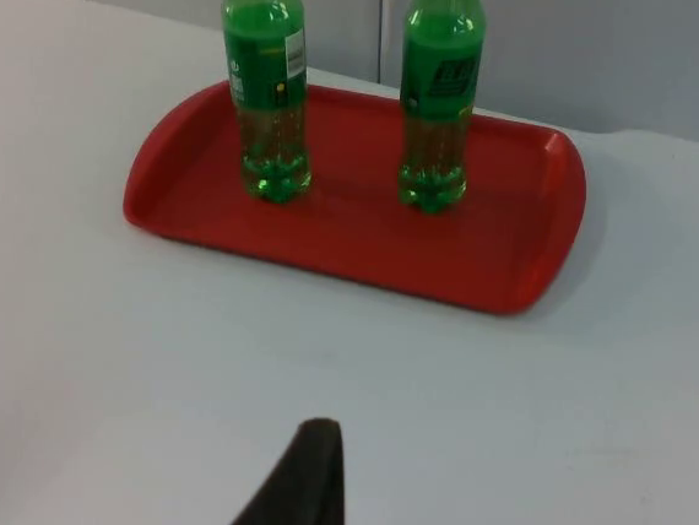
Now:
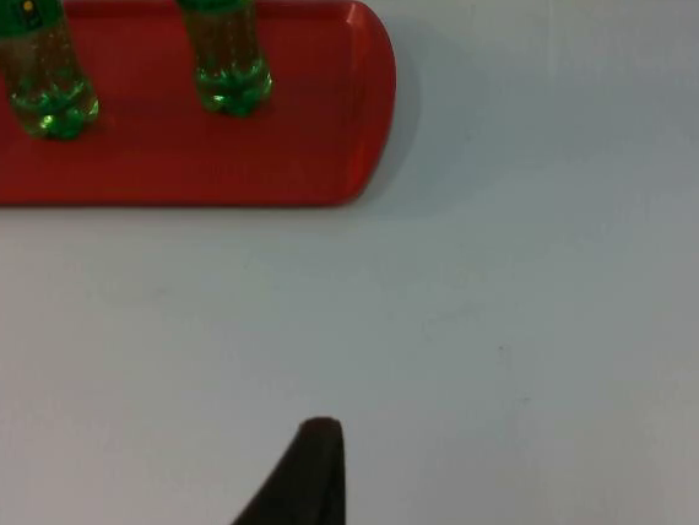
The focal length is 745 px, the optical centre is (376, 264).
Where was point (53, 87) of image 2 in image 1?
[277, 157]
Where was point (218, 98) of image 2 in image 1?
[412, 194]
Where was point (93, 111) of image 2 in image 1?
[305, 183]
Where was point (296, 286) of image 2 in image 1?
[449, 382]
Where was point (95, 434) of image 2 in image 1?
[243, 472]
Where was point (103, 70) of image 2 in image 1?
[320, 150]
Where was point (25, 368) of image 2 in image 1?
[198, 395]
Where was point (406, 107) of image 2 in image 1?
[588, 238]
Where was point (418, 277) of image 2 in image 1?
[570, 405]
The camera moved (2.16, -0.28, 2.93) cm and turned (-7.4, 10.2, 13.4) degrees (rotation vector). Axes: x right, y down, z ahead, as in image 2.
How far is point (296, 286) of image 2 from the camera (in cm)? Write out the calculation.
In image 1: (449, 382)
Lens distortion: small
Corrected for the turn = (449, 382) rotated by (7.4, -10.2, -13.4) degrees = (331, 281)
Parallax in x = 331 - 296 = 35 px
Pixels from centre = 331 - 376 = -45 px
Depth = (focal length × move right - pixels from centre × move ahead) / parallax = (745 × 2.16 - (-45) × 2.93) / 35 = (1609.2 - (-131.85)) / 35 = 1741.05 / 35 = 49.7 cm
